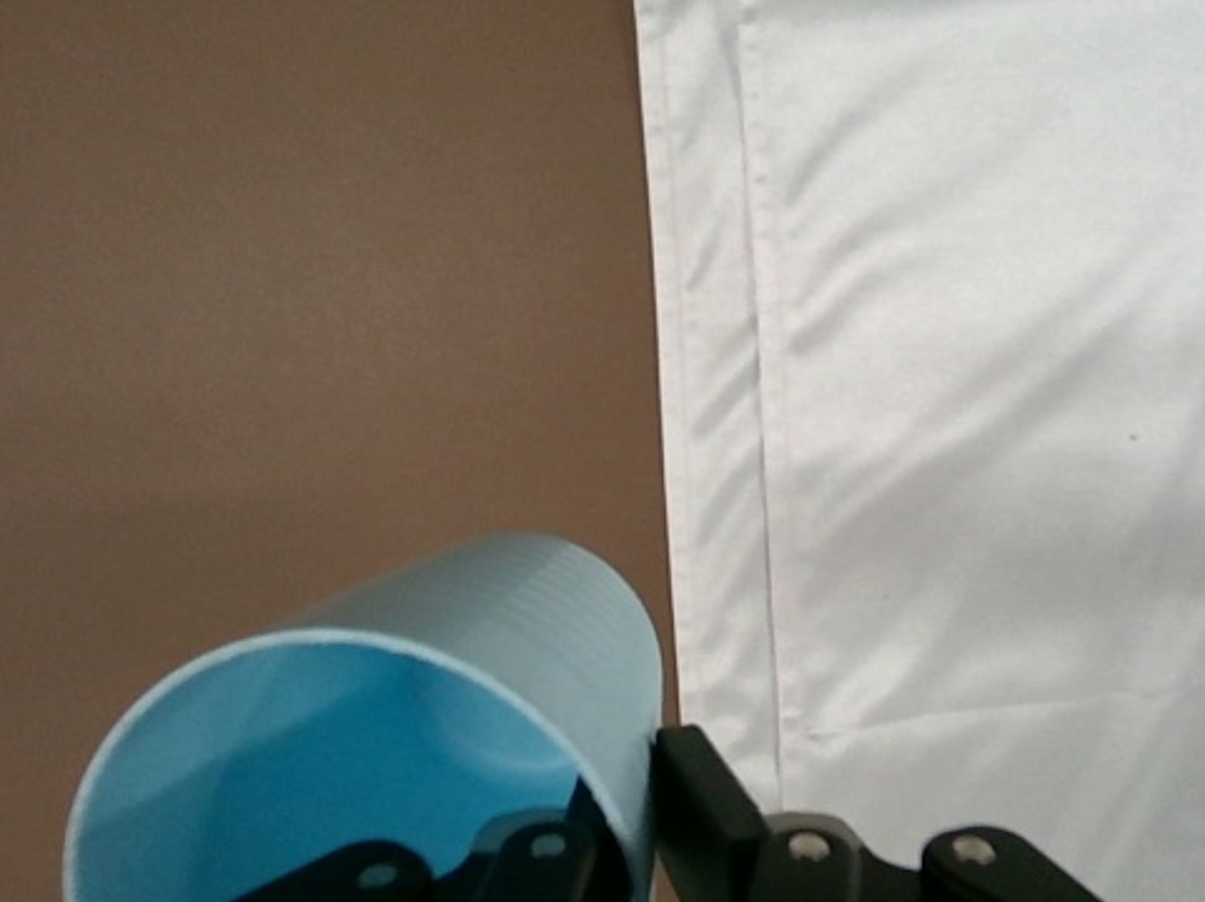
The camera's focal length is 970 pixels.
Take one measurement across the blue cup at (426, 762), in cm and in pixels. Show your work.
Real size ~ 7.6 cm
Edge pixels: (113, 730), (644, 785)
Apparent size = sqrt((644 - 113)**2 + (785 - 730)**2) = 534 px
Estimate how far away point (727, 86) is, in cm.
39.8
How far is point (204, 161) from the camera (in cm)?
40.1
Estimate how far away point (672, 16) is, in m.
0.394
